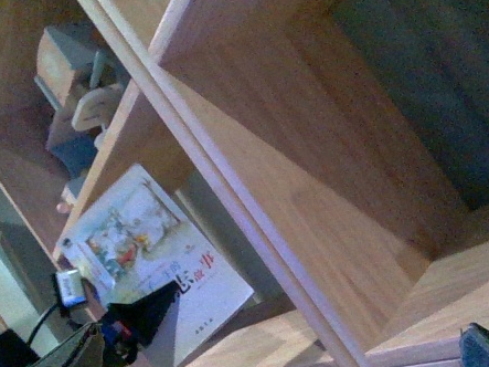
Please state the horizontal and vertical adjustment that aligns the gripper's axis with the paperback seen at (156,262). Go 10.8 centimeters left and 20.1 centimeters down.
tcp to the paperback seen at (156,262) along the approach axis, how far Something like 34.1 centimeters.
